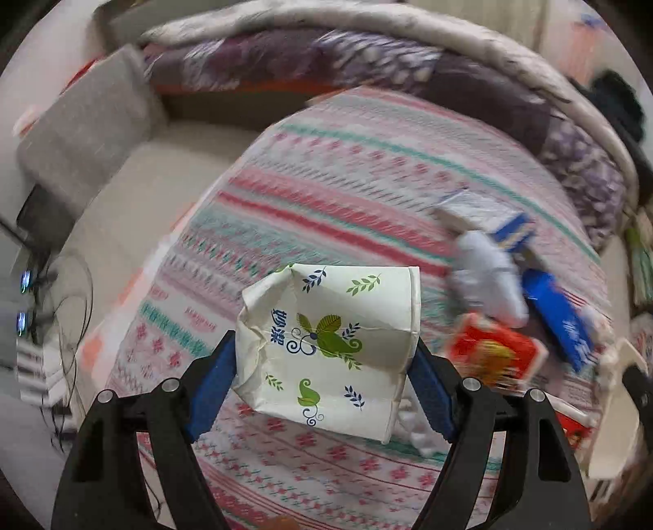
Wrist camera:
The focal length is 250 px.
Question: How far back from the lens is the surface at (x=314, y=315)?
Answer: 104 millimetres

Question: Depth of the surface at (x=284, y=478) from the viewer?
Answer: 160 millimetres

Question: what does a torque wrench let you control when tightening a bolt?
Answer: it lets you control how much turning force you put on the bolt.

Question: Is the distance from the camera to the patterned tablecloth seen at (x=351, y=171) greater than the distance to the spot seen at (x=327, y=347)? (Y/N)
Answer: Y

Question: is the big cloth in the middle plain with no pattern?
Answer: no, it's covered in stripes and small motifs.

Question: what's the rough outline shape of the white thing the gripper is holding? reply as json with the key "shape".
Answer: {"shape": "square"}

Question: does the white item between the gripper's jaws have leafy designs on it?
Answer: yes, it has green and blue leaf and swirl designs.

